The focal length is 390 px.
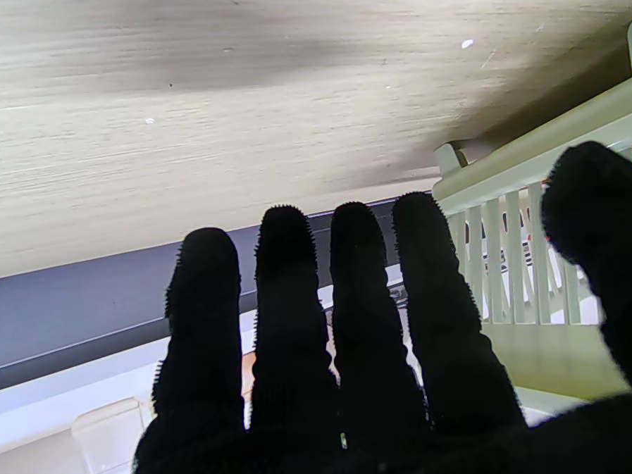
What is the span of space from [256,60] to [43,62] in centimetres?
7.1

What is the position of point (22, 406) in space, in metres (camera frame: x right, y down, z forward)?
(-0.323, 0.188, 0.461)

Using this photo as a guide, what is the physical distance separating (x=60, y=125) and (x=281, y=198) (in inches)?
8.64

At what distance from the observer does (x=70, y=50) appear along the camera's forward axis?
132 mm

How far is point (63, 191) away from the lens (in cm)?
24.4

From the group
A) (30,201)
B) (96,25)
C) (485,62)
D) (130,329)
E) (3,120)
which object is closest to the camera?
(96,25)

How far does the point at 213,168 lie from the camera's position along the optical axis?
264 mm

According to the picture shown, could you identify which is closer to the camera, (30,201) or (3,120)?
(3,120)

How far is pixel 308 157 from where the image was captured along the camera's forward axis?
0.285 metres

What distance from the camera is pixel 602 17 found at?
17.8cm

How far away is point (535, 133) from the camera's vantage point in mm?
233

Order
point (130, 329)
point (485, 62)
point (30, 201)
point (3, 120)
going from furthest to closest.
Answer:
1. point (130, 329)
2. point (30, 201)
3. point (485, 62)
4. point (3, 120)

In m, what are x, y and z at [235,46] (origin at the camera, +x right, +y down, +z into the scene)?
(-0.029, -0.071, 0.147)

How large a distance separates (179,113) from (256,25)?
2.54 inches

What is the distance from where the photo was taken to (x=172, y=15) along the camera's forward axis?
12.6cm

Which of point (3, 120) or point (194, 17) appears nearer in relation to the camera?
point (194, 17)

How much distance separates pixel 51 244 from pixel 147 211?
0.094 metres

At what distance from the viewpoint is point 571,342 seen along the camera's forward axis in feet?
0.650

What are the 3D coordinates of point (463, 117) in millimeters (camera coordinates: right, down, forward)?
(111, -90, 279)

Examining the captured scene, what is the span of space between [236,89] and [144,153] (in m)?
0.074

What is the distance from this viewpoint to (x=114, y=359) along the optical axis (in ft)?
1.579

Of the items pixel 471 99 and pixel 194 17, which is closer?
pixel 194 17

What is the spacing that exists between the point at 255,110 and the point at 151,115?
0.047 meters
